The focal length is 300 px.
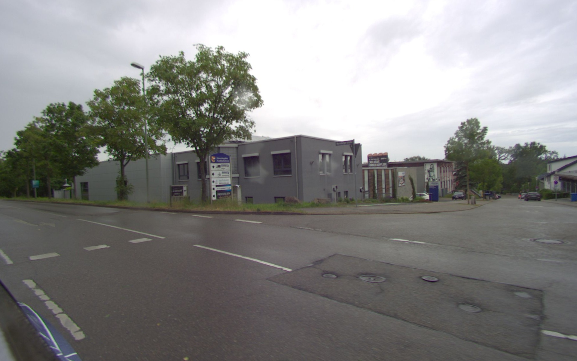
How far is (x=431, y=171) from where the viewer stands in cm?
6606

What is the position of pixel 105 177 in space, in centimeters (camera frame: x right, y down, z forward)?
(-2499, -29, 4201)

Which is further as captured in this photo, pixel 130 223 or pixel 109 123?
pixel 109 123

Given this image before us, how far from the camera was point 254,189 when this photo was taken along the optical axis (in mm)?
27390

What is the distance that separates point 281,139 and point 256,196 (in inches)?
223

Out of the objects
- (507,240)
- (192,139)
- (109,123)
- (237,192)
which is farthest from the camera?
(109,123)

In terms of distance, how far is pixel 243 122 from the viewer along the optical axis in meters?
17.7

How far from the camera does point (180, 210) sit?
15379mm

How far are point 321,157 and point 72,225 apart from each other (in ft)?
65.8

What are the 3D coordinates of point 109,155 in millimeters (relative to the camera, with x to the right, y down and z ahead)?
(-13896, -1852, 23860)

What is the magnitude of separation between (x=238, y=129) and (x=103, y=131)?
11638 mm

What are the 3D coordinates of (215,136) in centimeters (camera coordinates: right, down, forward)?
(-403, -250, 1774)

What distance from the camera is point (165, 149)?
75.4ft

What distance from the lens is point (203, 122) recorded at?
13.8 metres

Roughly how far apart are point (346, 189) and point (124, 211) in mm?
20626

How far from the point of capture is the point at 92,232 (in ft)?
30.6

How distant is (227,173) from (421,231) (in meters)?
10.5

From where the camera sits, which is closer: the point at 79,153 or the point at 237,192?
the point at 237,192

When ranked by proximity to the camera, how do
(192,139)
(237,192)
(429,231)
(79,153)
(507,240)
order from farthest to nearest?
(79,153)
(237,192)
(192,139)
(429,231)
(507,240)

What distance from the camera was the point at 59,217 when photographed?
48.5ft

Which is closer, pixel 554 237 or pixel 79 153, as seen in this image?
pixel 554 237

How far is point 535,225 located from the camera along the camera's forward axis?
8.95 metres

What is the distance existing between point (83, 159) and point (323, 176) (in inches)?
916
